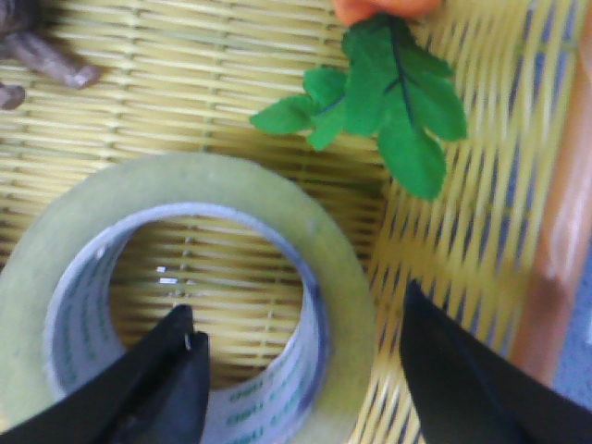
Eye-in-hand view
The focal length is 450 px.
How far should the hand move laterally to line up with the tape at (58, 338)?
For the tape at (58, 338): 2.9 inches to the left.
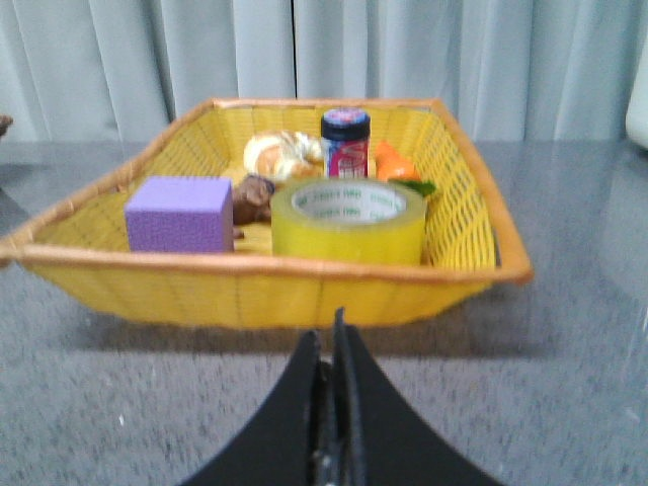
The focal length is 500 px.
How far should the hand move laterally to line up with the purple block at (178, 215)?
For the purple block at (178, 215): 3.9 inches to the left.
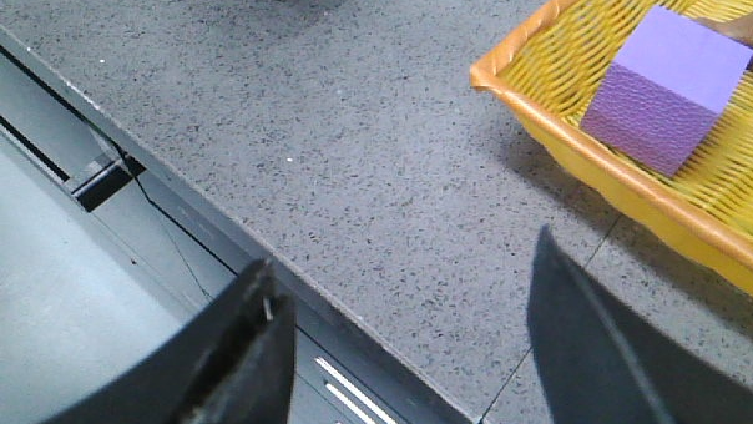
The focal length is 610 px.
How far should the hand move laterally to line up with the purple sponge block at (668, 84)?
For the purple sponge block at (668, 84): 5.4 inches to the right.
